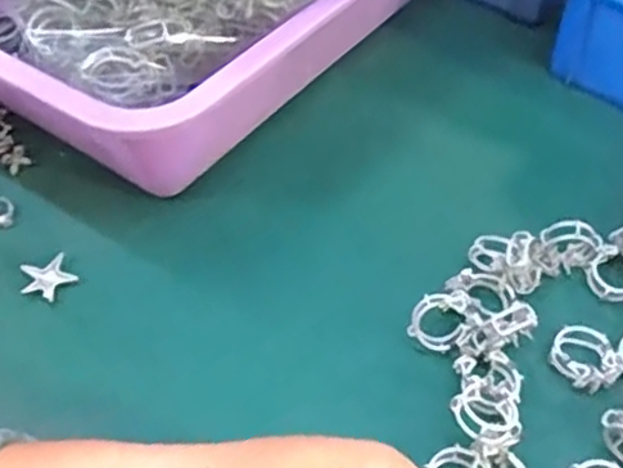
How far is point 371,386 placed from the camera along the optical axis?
13.56 inches

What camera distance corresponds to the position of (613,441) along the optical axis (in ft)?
1.017

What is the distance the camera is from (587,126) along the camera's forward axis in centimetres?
45.3

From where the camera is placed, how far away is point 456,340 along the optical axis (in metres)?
0.335

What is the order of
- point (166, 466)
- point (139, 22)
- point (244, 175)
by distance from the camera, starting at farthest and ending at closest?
point (244, 175)
point (139, 22)
point (166, 466)

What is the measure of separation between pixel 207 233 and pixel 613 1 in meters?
0.255

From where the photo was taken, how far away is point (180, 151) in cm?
35.4

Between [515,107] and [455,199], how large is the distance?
8.5cm

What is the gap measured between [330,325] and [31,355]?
0.439 feet

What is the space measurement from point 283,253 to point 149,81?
10.5 cm

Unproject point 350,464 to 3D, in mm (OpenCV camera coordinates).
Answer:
(11, 68, 227)

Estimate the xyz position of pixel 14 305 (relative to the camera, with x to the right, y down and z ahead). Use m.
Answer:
(-0.134, 0.032, 0.353)

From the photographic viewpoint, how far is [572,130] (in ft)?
1.477

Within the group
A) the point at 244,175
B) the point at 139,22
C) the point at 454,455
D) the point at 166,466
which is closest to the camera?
the point at 166,466

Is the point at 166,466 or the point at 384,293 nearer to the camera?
the point at 166,466

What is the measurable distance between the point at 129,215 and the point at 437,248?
159 millimetres

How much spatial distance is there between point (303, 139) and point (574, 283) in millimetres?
167

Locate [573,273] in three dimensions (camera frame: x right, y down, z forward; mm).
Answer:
(129, 19, 372)

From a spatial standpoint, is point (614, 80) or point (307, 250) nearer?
point (307, 250)

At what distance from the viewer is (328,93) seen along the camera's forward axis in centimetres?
45.8

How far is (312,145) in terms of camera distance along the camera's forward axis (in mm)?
432

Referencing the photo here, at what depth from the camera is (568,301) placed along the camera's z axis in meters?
0.362
